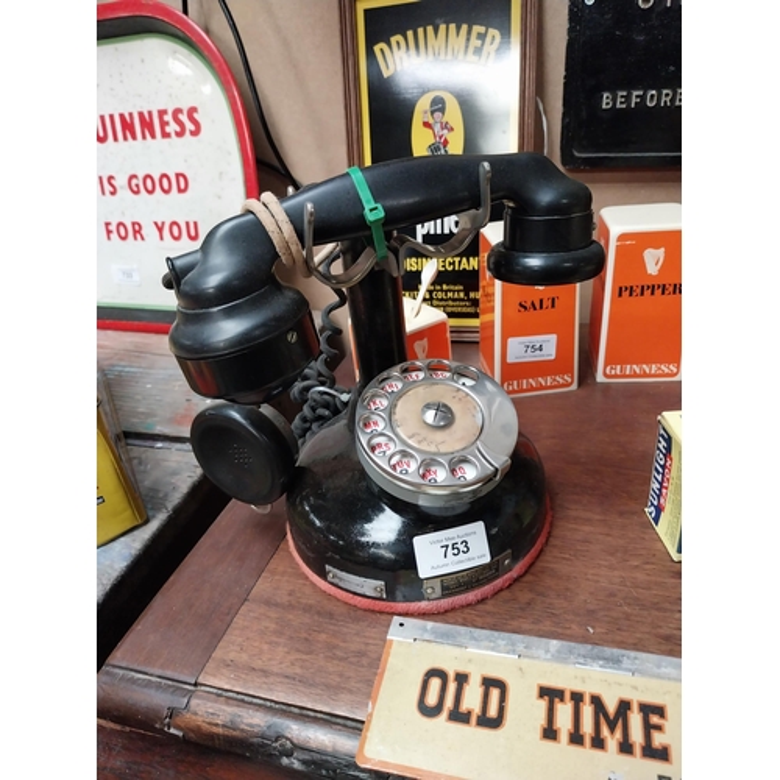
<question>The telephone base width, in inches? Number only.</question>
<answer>6.1</answer>
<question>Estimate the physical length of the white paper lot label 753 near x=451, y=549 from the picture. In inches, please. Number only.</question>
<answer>1.7</answer>
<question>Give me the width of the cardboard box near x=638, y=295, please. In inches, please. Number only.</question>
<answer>2.8</answer>
